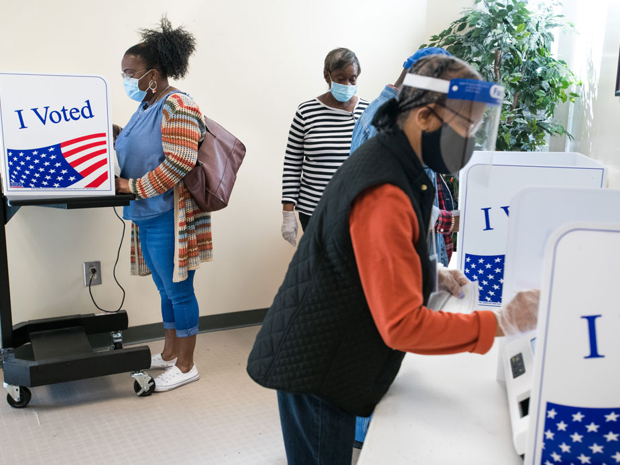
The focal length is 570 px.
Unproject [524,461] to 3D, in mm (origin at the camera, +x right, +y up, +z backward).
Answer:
(336, -360, -888)

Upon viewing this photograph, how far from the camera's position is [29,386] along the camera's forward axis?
2332 millimetres

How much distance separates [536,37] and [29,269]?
111 inches

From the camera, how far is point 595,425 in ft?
2.72

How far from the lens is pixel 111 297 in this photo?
3006 mm

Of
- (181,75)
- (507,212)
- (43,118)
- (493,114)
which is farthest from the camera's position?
(181,75)

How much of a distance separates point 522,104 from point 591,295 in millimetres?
2544

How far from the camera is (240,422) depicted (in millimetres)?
2331

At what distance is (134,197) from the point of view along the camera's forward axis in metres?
2.26

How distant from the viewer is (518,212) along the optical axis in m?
1.13

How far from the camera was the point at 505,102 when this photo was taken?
3.03m

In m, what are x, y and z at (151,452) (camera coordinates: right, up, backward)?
(-0.58, -0.81, -2.11)

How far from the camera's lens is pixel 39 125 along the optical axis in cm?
209

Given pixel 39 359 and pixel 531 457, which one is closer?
pixel 531 457

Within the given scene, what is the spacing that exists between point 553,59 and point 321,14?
1282mm

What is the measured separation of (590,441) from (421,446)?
0.26 metres

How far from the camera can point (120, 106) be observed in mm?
2837

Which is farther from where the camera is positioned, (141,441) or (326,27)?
(326,27)

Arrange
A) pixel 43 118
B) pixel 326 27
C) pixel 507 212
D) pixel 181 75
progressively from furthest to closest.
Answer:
pixel 326 27, pixel 181 75, pixel 43 118, pixel 507 212

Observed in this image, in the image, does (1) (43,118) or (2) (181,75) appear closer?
(1) (43,118)

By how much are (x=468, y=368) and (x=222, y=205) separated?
1.48 metres

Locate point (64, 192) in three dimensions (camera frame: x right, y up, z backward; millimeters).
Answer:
(-917, 149, -2151)

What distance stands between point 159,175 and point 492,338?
1698 mm
